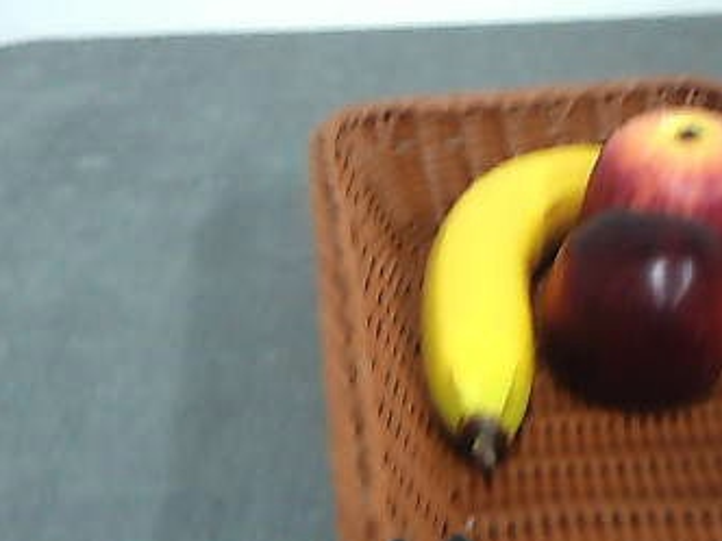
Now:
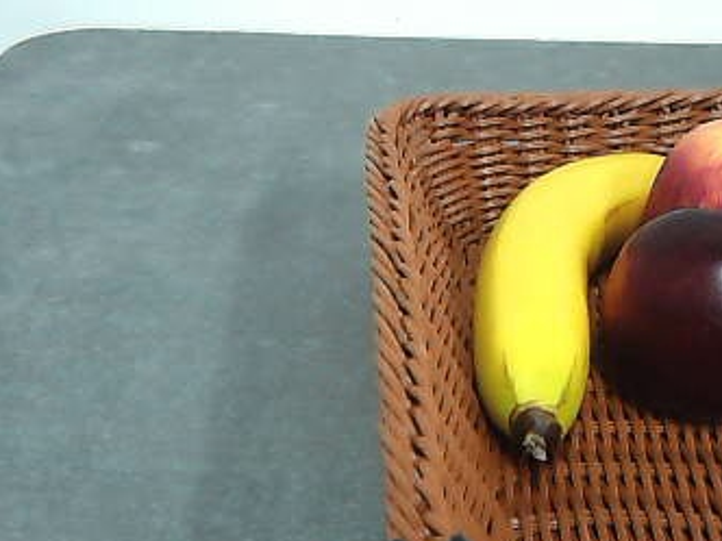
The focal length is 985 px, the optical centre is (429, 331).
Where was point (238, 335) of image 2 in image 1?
[197, 352]
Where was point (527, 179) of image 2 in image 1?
[469, 177]
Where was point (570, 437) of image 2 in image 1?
[520, 435]
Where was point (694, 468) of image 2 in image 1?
[640, 455]
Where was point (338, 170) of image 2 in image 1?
[287, 173]
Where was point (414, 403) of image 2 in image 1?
[360, 422]
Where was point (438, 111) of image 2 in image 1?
[377, 118]
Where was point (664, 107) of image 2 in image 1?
[599, 97]
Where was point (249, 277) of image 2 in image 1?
[204, 291]
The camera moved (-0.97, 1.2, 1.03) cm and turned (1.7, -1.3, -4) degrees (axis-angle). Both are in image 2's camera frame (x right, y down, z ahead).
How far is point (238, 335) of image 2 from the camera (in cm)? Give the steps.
Same point in image 1: (197, 352)
Lens distortion: small
With the camera's turn undone = (197, 352) rotated by (-1.7, 1.3, 4) degrees = (218, 366)
Shift in y = 366 − 335 = 31 px
Pixels from centre = 366 − 331 = 35 px
Depth = (focal length × move down − pixels from centre × move ahead) ÷ shift = (985 × 1.2 − 35 × 1.03) ÷ 31 = (1182 − 36.05) ÷ 31 = 1145.95 ÷ 31 = 37.0 cm
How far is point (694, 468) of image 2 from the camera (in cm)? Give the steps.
Same point in image 1: (640, 455)
Lens distortion: small
With the camera's turn undone = (640, 455) rotated by (-1.7, 1.3, 4) degrees = (654, 501)
Shift in x = 654 − 694 = -40 px
Pixels from centre = 654 − 429 = 225 px
Depth = (focal length × move right − pixels from centre × move ahead) ÷ shift = (985 × (-0.97) − 225 × 1.03) ÷ (-40) = (-955.45 − 231.75) ÷ (-40) = -1187.2 ÷ (-40) = 29.7 cm
